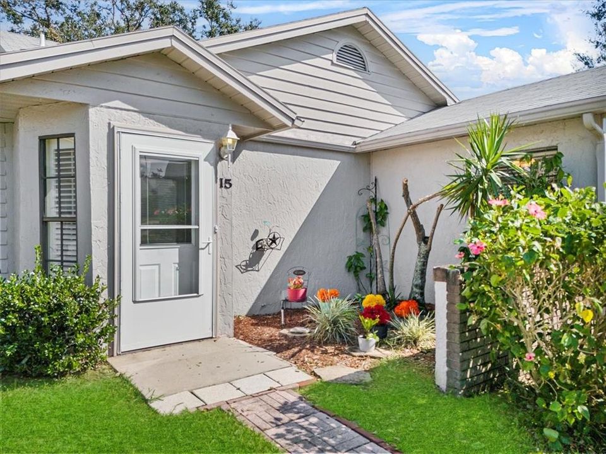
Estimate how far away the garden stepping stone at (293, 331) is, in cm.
595.3
